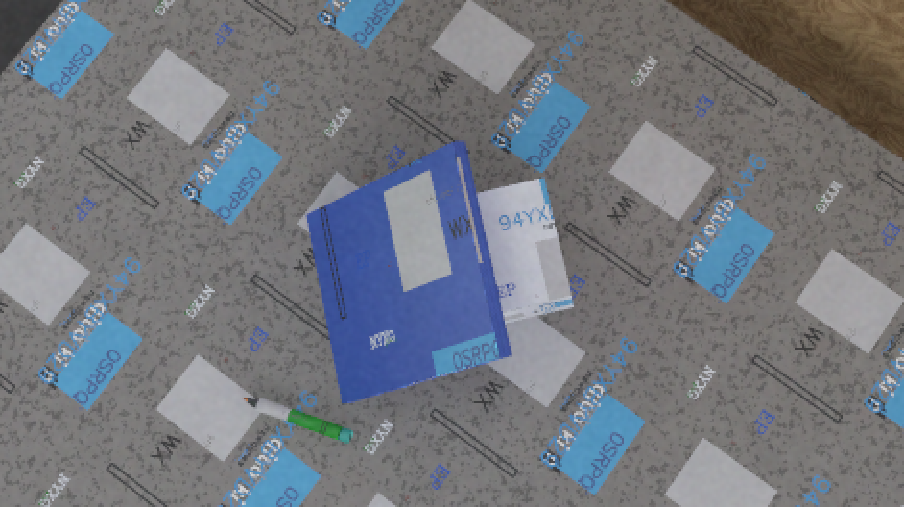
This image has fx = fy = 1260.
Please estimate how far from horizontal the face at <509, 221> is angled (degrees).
0°
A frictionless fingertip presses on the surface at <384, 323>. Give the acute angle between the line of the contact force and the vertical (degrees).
45°
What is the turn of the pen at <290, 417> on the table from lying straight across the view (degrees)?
20°
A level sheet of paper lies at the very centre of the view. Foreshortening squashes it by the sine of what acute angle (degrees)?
81°
